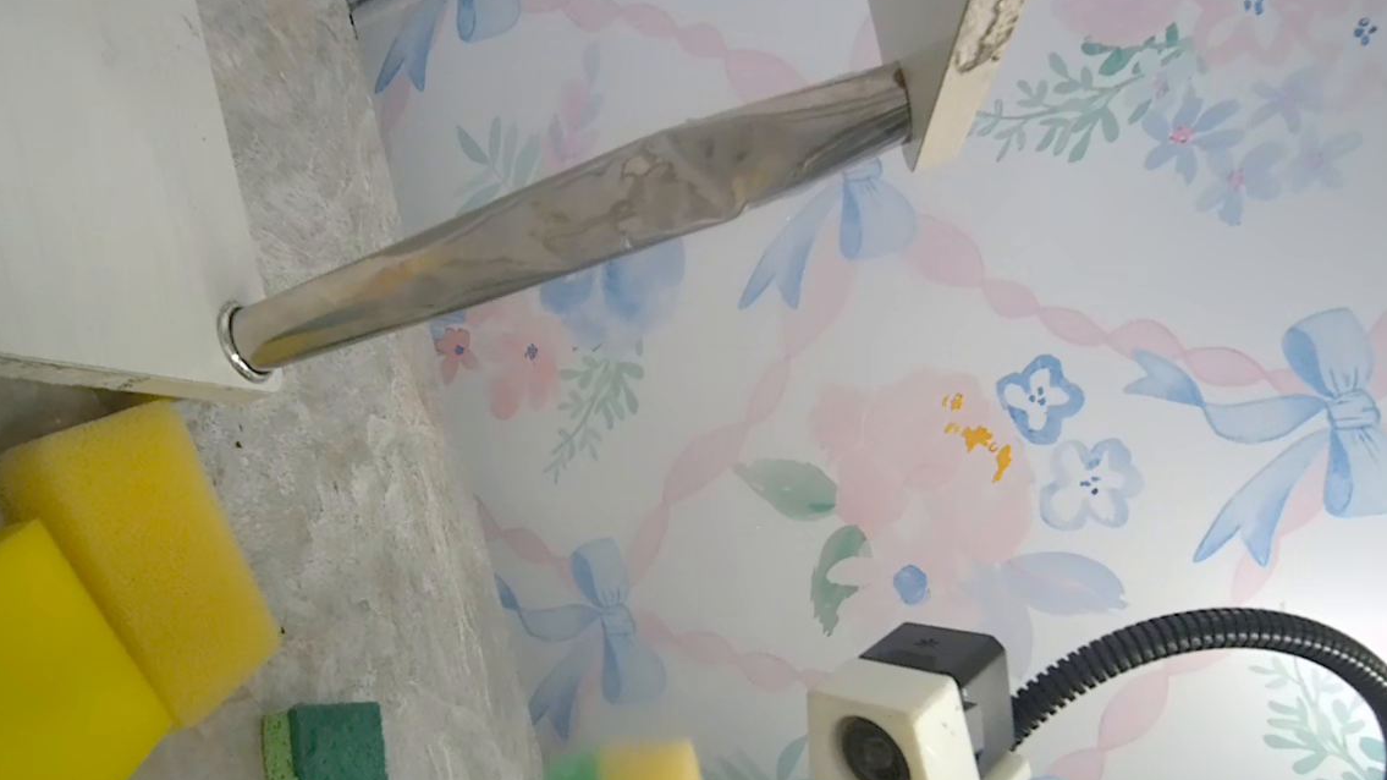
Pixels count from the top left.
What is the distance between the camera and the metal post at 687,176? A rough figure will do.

Approx. 29 centimetres

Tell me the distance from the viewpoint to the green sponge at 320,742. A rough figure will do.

Approx. 40 centimetres

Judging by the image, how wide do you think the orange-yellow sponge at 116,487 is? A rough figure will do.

Approx. 6 centimetres

